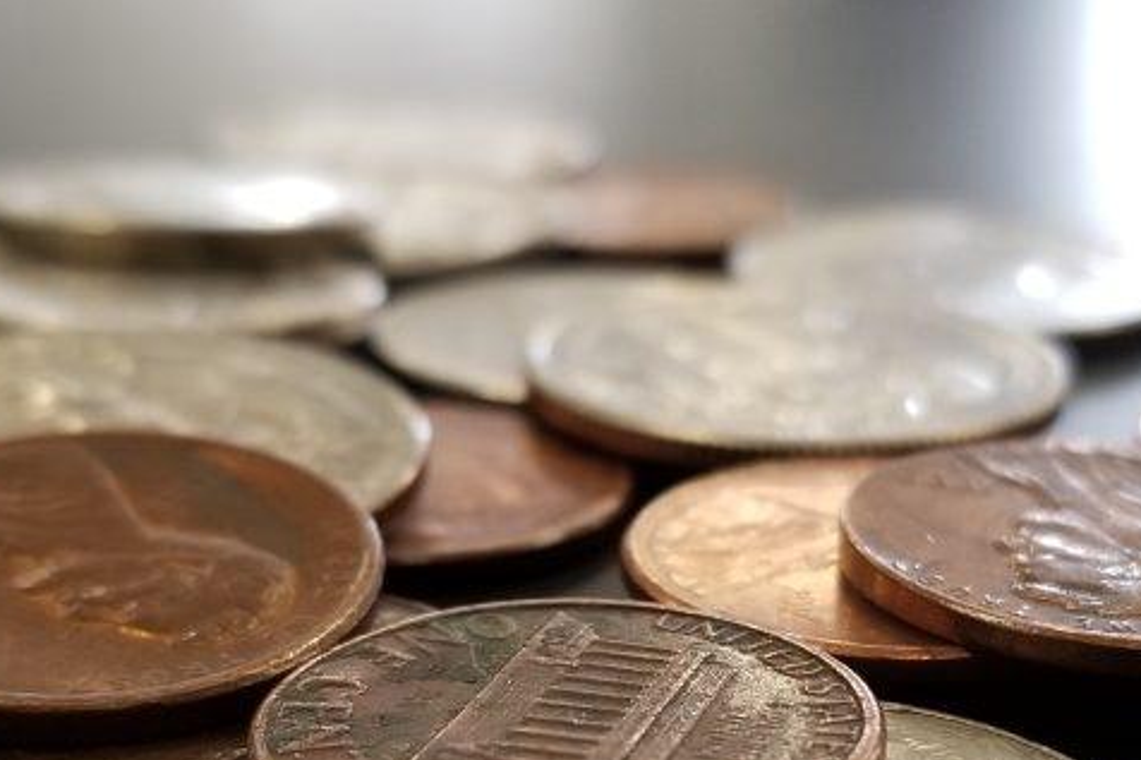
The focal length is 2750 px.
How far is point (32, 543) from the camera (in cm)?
10.0
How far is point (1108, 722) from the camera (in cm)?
9.7
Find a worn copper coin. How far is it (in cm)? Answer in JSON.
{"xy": [564, 751], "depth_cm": 8.4}
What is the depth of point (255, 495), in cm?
10.4
